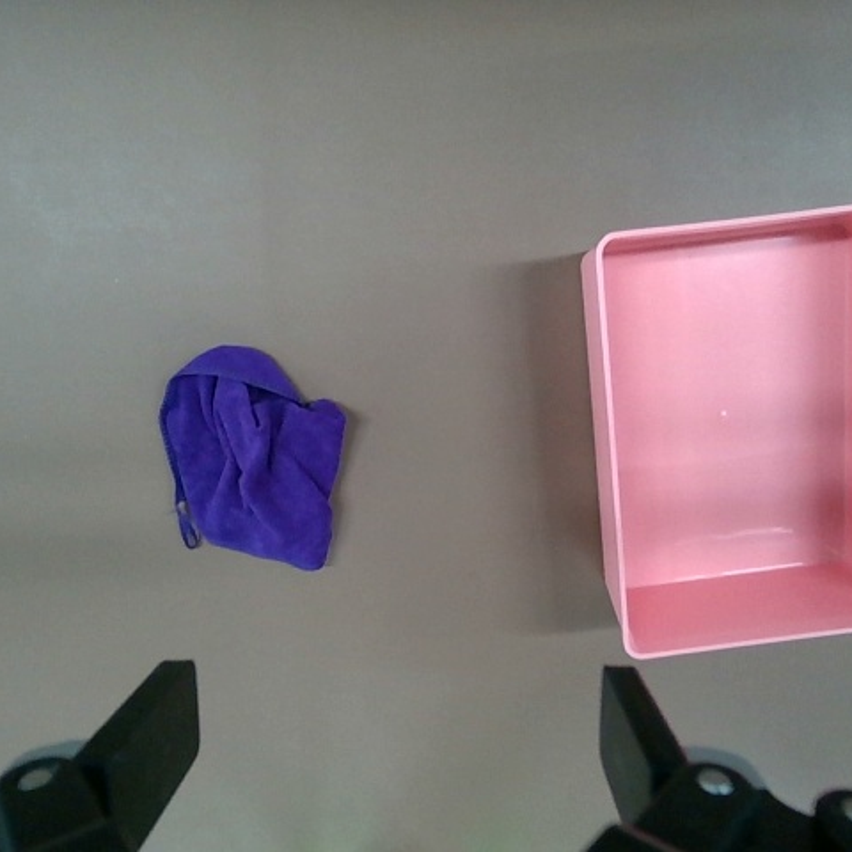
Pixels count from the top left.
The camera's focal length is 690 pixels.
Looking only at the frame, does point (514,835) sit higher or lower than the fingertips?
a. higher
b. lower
b.

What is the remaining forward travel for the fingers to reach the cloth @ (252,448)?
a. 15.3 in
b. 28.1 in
a.

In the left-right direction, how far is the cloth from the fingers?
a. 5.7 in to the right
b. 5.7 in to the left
b.

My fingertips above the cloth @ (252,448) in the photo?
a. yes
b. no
b.

